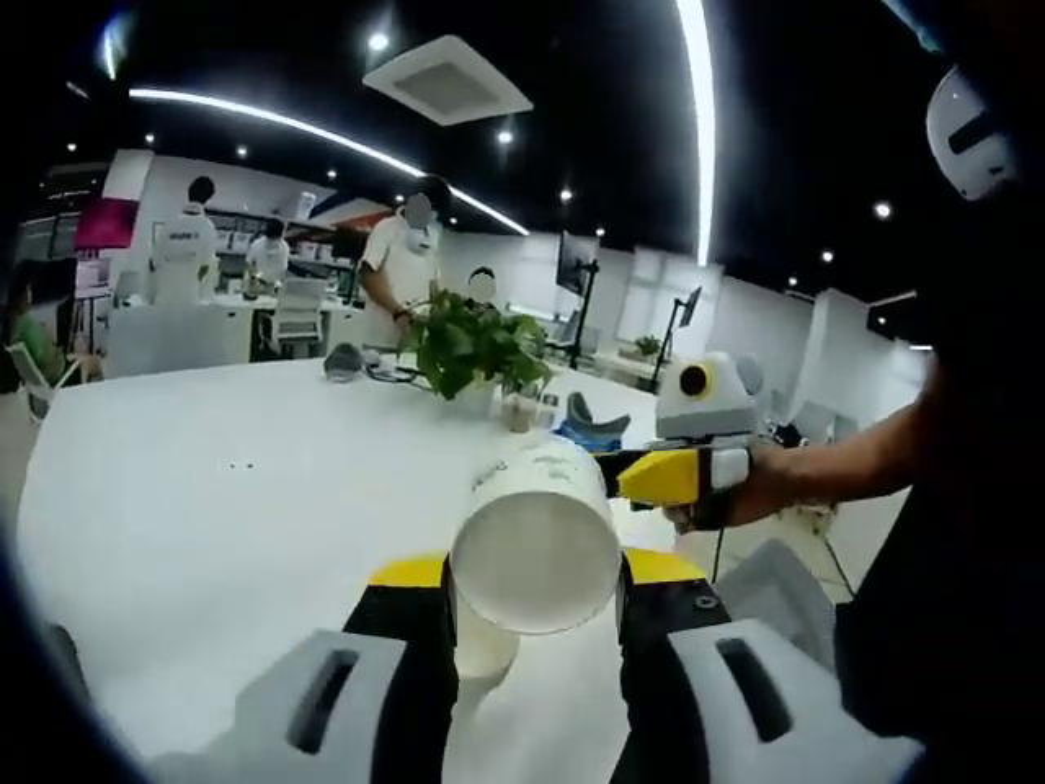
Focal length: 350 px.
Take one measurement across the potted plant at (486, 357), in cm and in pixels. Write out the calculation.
Physical size ~ 38.2 cm
Edges: (407, 331), (549, 378)
Size in the image = sqrt((549 - 407)**2 + (378 - 331)**2) = 150 px
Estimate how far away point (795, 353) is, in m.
4.239
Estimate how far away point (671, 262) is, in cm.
518.3
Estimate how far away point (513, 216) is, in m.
5.541
